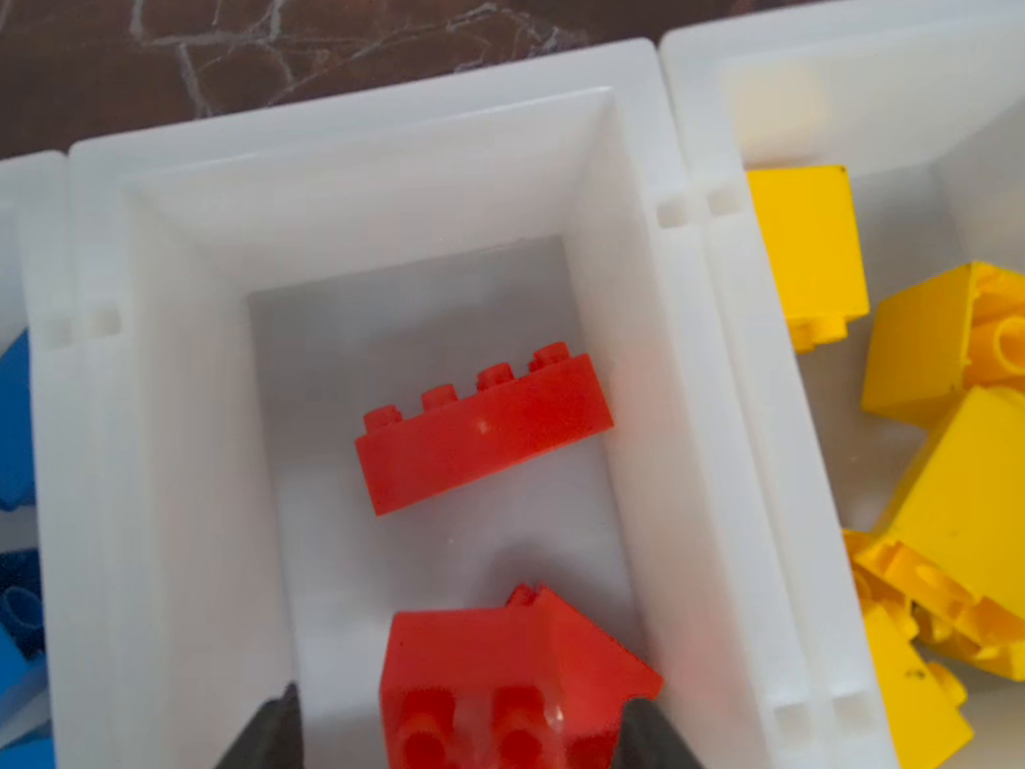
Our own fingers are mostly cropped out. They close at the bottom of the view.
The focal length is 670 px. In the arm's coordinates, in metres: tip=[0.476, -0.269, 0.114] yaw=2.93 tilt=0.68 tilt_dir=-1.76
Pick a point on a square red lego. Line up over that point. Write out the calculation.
Square red lego: at (476, 754)
Spot straight below the gripper: (456, 699)
Gap right in the image ≈ 0.004 m
Gap up in the image ≈ -0.007 m
Image right, in the arm's axes = (cos(yaw), sin(yaw)) = (cos(2.93), sin(2.93)) = (-0.978, 0.210)
Image up, in the arm's axes = (-sin(yaw), cos(yaw)) = (-0.210, -0.978)
Move = gap right × image right + gap up × image up = 0.004 × (-0.978, 0.210) + (-0.007) × (-0.210, -0.978) = (-0.002, 0.008) m
Target = tip + move = (0.476, -0.269) + (-0.002, 0.008) = (0.474, -0.261) m
Length of the move = √((-0.002)² + 0.008²) = 0.008 m
Already lined up (within 0.02 m)? 0.008 < 0.02, so yes
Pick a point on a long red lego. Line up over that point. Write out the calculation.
Long red lego: at (486, 437)
Spot straight below the gripper: (456, 699)
Gap right in the image ≈ 0.007 m
Gap up in the image ≈ 0.048 m
Image right, in the arm's axes = (cos(yaw), sin(yaw)) = (cos(2.93), sin(2.93)) = (-0.978, 0.210)
Image up, in the arm's axes = (-sin(yaw), cos(yaw)) = (-0.210, -0.978)
Move = gap right × image right + gap up × image up = 0.007 × (-0.978, 0.210) + 0.048 × (-0.210, -0.978) = (-0.017, -0.045) m
Target = tip + move = (0.476, -0.269) + (-0.017, -0.045) = (0.459, -0.314) m
Length of the move = √((-0.017)² + (-0.045)²) = 0.048 m
Already lined up (within 0.02 m)? 0.048 ≥ 0.02, so no
